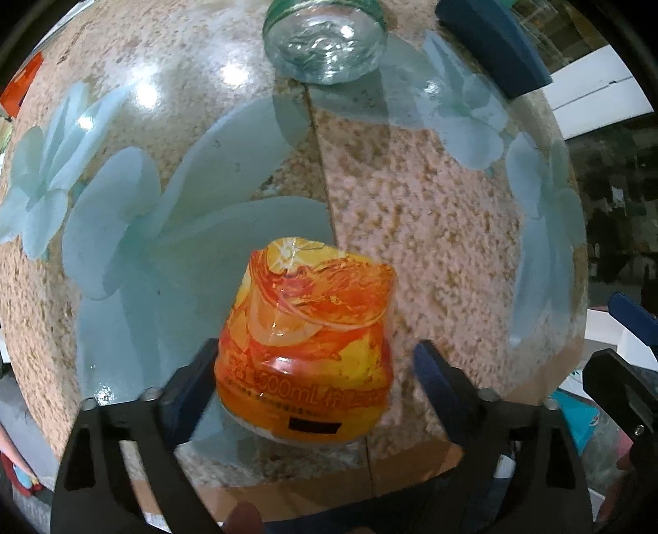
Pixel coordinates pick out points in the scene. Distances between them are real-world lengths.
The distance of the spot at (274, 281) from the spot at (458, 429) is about 8.0 centimeters.
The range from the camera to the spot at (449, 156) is 13.8 centimeters.
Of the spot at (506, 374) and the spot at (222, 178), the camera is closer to the spot at (222, 178).
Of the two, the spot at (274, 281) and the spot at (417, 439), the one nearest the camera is the spot at (274, 281).
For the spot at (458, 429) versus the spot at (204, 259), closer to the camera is the spot at (458, 429).
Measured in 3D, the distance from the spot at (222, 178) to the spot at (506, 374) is 24.6 centimeters.
